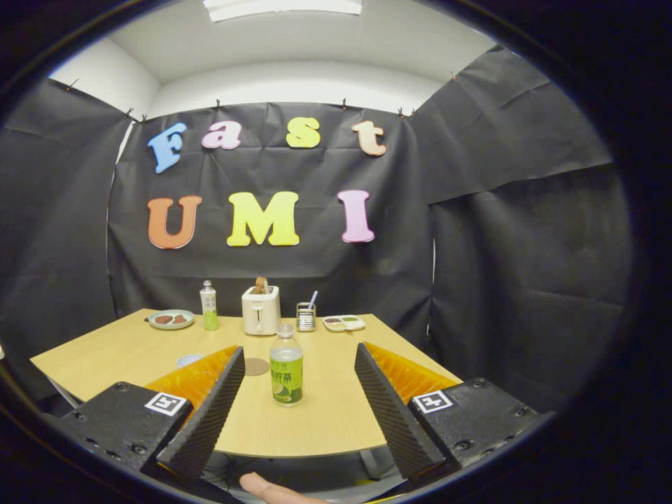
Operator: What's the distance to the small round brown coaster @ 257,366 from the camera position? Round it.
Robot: Close to 0.49m.
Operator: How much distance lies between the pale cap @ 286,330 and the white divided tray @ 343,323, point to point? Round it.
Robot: It's about 0.53m.
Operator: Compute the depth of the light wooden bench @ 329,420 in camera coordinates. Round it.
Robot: Looks like 0.29m.
